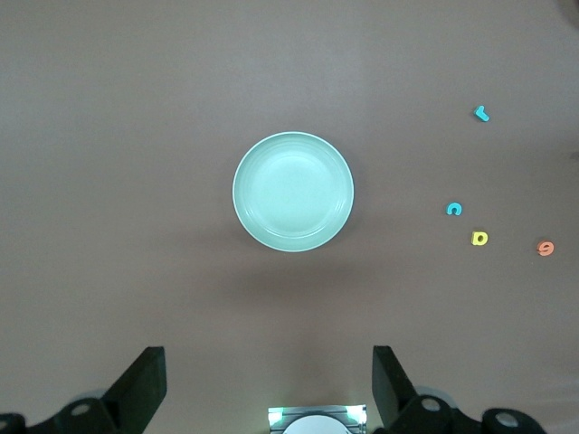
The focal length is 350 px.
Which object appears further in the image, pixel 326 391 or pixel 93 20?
pixel 326 391

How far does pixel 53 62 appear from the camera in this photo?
54.6 cm

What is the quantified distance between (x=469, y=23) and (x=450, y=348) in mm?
561

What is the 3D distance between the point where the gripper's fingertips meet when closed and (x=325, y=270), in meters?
0.466

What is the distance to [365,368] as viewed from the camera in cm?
66.8

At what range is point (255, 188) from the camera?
58.3cm

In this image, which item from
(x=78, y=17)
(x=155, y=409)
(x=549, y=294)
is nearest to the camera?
(x=155, y=409)

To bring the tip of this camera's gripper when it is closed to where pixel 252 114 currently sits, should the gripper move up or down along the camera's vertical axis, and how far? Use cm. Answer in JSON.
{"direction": "up", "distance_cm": 23.4}

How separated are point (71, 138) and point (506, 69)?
2.329 ft

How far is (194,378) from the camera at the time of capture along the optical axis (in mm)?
672

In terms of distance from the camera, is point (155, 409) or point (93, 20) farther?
point (93, 20)

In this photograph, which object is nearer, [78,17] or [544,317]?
[78,17]

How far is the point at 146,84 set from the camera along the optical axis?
554mm

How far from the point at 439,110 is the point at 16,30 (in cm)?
67.1

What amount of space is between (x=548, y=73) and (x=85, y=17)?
2.388 ft

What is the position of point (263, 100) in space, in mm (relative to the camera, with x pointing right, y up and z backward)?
(-46, 192, -560)

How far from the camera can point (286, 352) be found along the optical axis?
660mm

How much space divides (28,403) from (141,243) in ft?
1.354

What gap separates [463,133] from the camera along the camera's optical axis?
573 mm

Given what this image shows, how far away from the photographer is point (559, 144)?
1.893ft

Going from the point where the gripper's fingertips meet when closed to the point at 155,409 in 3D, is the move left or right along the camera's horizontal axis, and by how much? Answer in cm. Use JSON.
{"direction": "left", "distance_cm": 4.5}

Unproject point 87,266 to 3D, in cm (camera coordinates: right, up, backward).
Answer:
(-36.6, -8.1, -62.1)

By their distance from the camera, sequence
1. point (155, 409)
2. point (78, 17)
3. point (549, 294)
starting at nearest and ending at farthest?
point (155, 409)
point (78, 17)
point (549, 294)

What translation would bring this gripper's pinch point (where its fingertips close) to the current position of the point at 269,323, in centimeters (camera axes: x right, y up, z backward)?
(-3.2, -12.6, -48.2)

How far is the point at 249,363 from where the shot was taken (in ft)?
2.181

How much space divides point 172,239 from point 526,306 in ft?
2.151

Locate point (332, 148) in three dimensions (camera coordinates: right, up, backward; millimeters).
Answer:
(63, 113, -551)
